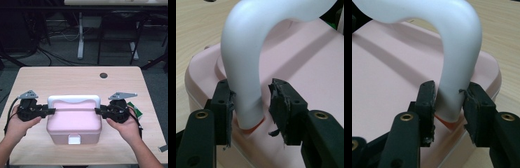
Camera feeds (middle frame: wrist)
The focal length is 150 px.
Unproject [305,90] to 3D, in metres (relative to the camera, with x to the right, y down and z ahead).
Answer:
(0.040, 0.006, 0.142)

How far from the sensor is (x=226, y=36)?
71 mm

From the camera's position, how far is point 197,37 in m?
0.34

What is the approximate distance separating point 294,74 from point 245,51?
93mm

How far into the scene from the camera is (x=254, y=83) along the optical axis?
8.3cm

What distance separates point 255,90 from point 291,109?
2.2 cm

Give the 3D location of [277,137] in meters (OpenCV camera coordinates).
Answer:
(0.010, 0.033, 0.095)

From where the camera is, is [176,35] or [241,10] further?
[176,35]

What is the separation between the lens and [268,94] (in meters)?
0.12

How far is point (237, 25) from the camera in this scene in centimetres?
6.9

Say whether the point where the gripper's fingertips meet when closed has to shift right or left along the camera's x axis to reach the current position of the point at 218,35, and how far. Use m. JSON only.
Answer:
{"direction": "left", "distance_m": 0.097}

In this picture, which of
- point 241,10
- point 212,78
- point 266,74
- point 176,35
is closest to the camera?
point 241,10

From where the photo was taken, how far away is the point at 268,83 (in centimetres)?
13.1

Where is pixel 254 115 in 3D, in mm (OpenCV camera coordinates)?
(-3, 19, 93)

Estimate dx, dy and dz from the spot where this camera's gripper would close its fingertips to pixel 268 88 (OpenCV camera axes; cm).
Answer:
(1.2, -0.4, 1.1)

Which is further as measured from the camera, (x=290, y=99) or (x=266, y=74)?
(x=266, y=74)

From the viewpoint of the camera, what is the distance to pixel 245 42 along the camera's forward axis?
0.07 metres

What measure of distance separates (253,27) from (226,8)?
430 millimetres

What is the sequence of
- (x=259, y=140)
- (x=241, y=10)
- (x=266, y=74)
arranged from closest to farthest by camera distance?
(x=241, y=10), (x=259, y=140), (x=266, y=74)

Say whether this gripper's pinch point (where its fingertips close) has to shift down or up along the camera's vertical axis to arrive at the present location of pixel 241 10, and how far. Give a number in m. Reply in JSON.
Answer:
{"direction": "up", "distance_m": 0.042}

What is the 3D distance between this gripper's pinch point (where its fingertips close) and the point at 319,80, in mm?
80

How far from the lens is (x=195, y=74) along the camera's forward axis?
11.6cm

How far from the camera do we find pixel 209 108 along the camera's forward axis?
0.254 feet

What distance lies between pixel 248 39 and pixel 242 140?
5.9cm

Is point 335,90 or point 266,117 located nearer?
point 266,117

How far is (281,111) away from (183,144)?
0.05 meters
